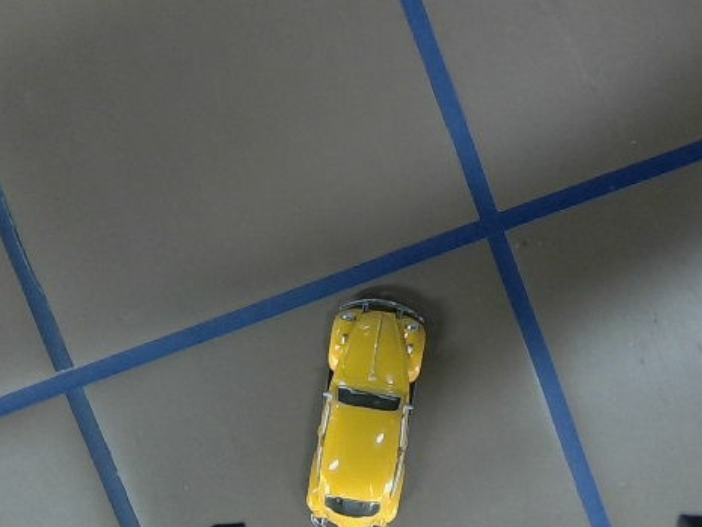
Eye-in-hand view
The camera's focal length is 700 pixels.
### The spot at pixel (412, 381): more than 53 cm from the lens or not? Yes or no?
No

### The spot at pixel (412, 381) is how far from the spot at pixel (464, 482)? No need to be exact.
6 cm

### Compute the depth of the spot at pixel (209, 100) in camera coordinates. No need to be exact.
35 cm

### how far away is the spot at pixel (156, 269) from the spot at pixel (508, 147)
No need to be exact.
19 cm

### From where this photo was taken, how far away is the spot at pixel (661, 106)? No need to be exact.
34 cm

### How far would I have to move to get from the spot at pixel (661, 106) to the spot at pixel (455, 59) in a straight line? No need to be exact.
11 cm

